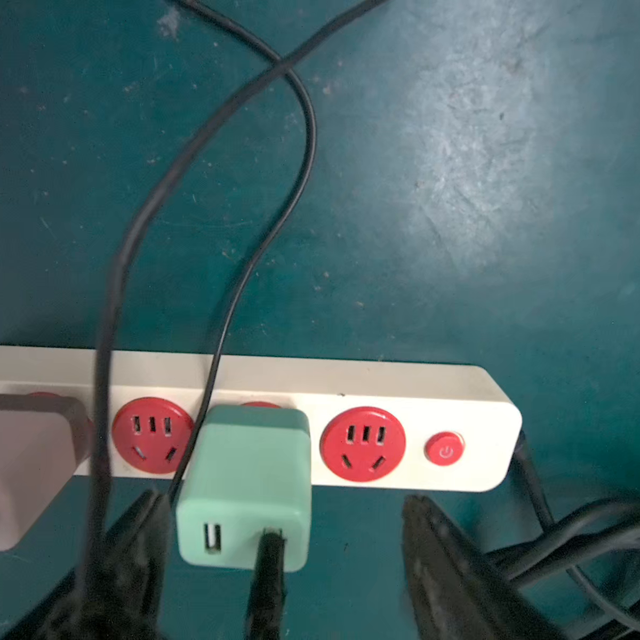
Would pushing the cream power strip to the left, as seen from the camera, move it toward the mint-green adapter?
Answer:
yes
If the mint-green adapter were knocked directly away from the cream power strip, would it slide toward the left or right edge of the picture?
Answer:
left
